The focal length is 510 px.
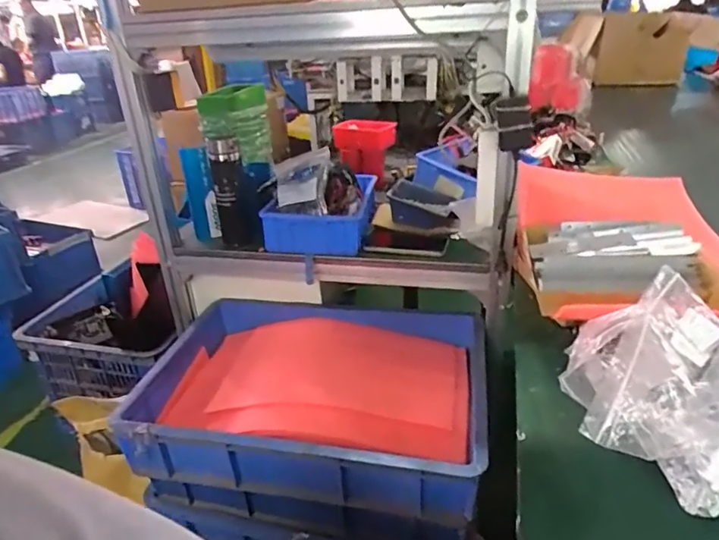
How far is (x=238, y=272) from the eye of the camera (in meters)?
1.106

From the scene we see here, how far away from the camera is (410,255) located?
1.022m

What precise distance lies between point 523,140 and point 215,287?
0.774 metres

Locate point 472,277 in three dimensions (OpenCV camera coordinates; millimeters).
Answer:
(221, 16, 998)

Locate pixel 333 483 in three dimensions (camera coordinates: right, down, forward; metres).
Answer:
(-0.040, 0.324, 0.770)

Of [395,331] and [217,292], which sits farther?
[217,292]

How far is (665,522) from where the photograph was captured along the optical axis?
473 millimetres

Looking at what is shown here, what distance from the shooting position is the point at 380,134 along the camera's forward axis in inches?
49.75

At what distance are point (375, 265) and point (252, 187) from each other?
12.87 inches

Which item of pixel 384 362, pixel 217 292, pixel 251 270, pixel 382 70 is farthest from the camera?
pixel 382 70

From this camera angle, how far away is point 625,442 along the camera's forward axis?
0.452m

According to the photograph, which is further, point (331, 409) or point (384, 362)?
point (384, 362)

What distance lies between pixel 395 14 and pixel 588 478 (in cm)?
69.6

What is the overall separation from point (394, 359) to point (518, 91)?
0.529 meters

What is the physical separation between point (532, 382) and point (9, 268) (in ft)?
5.225

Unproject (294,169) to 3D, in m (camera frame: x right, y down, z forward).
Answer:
(-0.136, -0.211, 1.067)

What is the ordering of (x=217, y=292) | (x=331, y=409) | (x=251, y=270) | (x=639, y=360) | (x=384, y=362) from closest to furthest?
1. (x=639, y=360)
2. (x=331, y=409)
3. (x=384, y=362)
4. (x=251, y=270)
5. (x=217, y=292)

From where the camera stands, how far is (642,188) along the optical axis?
103.8 centimetres

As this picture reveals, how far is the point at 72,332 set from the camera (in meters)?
1.276

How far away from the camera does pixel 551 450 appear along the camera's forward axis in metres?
0.563

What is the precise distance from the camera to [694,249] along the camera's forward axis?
75.9 centimetres

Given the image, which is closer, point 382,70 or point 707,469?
point 707,469

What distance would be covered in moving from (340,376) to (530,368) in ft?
1.286
